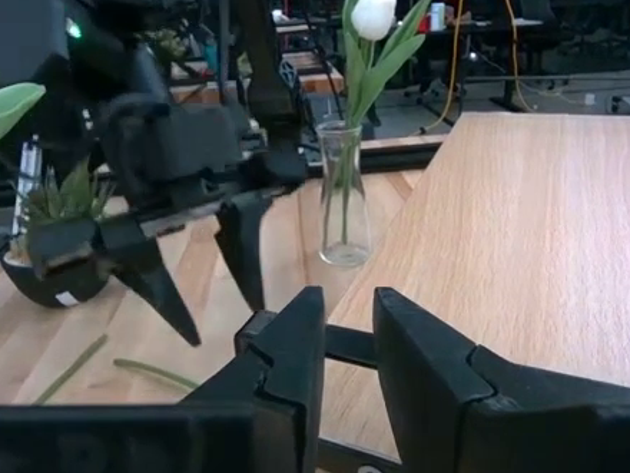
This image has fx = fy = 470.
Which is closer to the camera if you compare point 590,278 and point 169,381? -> point 590,278
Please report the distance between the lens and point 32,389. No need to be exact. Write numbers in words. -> thirty-six centimetres
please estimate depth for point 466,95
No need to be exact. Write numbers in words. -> four hundred forty-one centimetres
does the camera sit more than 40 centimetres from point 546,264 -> no
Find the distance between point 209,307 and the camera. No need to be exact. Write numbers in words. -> forty-five centimetres
